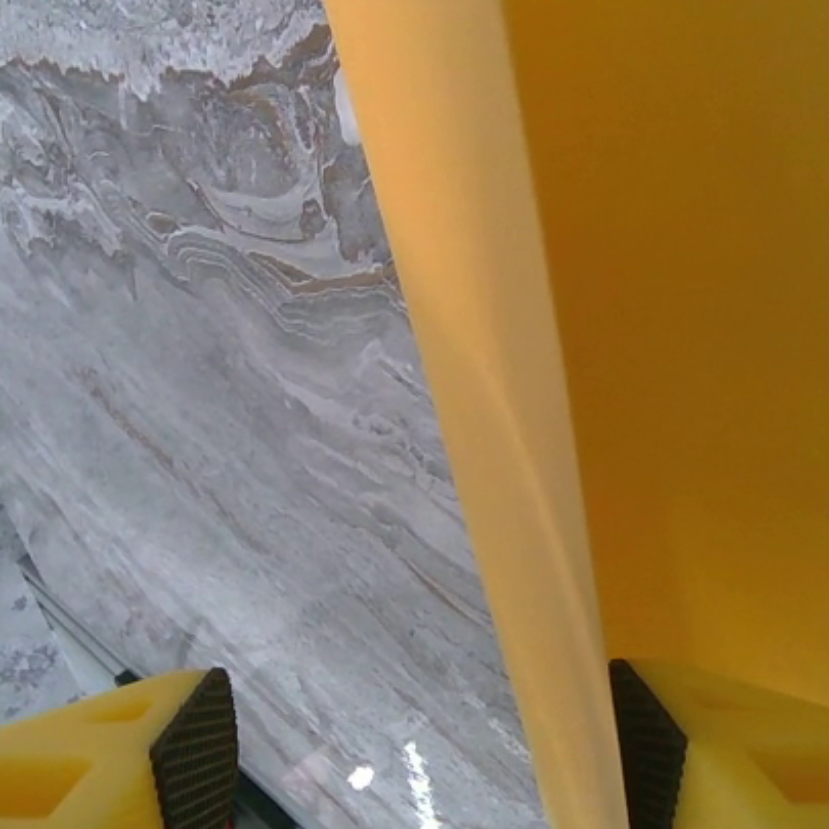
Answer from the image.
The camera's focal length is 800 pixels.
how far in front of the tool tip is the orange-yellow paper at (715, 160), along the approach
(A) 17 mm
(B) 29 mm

B

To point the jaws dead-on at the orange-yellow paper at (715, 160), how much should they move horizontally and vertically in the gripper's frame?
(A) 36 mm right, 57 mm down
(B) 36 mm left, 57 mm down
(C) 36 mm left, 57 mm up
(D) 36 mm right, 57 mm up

D

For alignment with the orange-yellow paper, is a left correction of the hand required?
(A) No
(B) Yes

A

